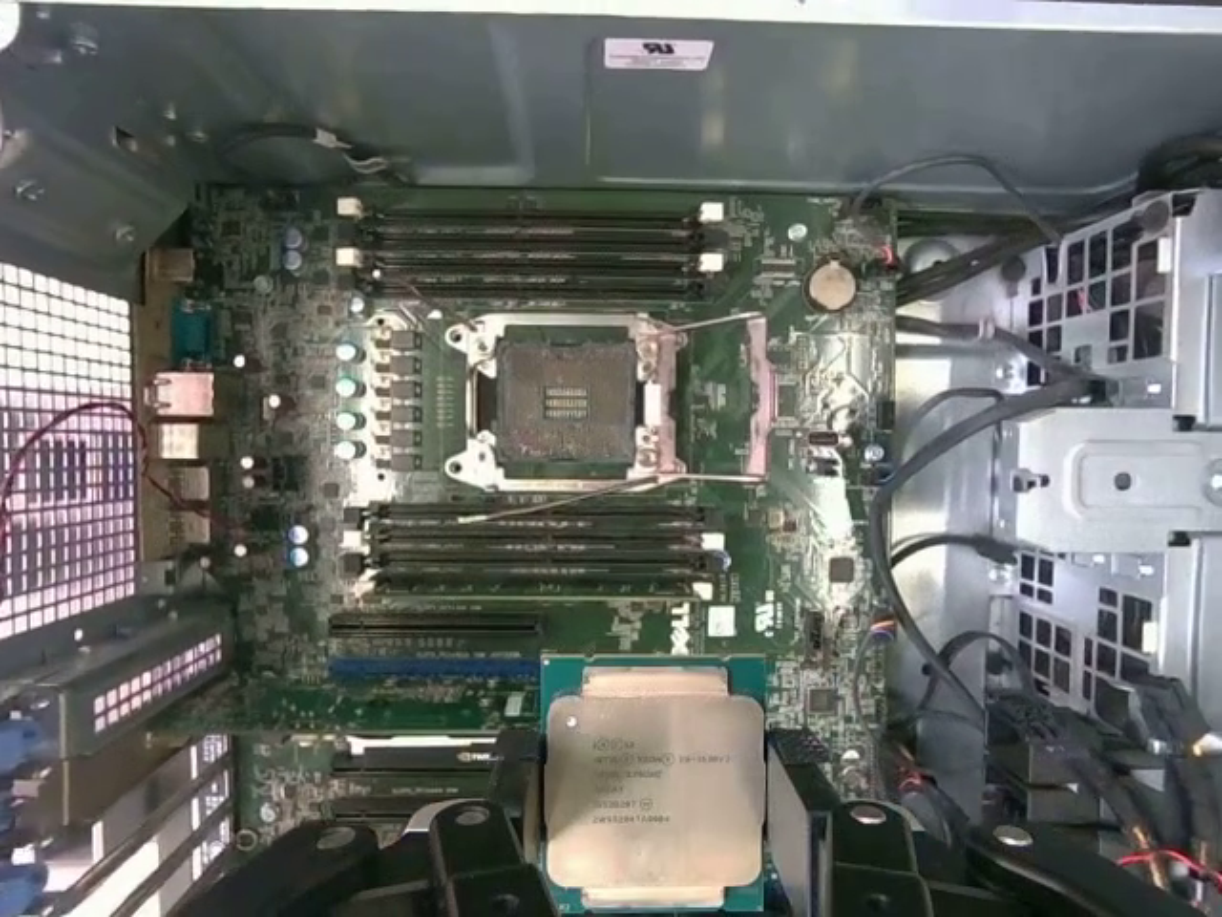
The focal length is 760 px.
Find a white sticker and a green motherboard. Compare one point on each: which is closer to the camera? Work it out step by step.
White sticker: at (621, 52), depth: about 21.4 cm
Green motherboard: at (524, 428), depth: about 32.4 cm
Depths: 21.4 < 32.4
Closer to the camera: white sticker
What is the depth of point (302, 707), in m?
0.276
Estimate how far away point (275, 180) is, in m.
0.313
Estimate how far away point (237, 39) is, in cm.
20.1
